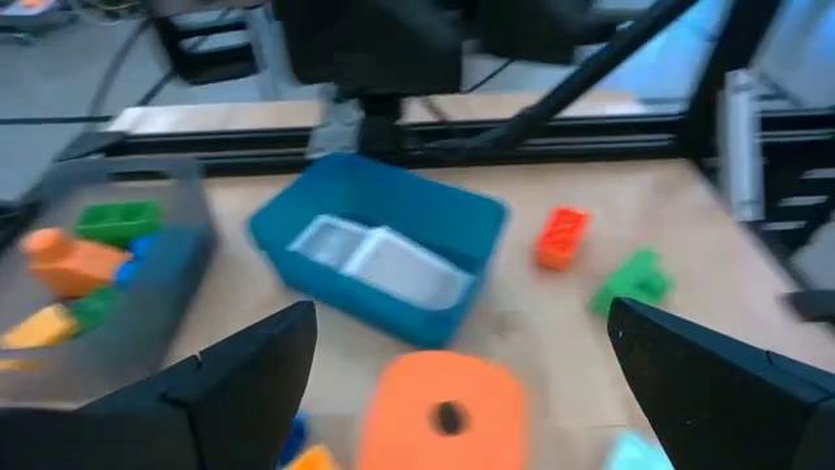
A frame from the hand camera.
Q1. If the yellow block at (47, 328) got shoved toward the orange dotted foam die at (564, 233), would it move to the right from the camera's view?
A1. yes

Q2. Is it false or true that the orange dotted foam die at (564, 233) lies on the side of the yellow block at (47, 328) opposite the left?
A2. true

